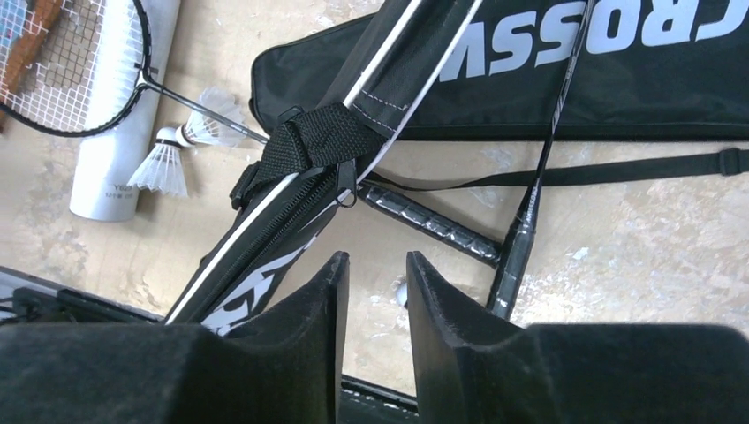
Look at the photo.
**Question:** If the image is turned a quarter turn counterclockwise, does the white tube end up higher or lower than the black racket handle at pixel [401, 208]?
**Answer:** lower

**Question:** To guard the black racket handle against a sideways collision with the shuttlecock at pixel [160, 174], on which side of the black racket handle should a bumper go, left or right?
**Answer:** left

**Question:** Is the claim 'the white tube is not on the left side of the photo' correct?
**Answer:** no

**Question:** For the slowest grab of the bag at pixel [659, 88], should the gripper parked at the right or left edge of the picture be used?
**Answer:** left

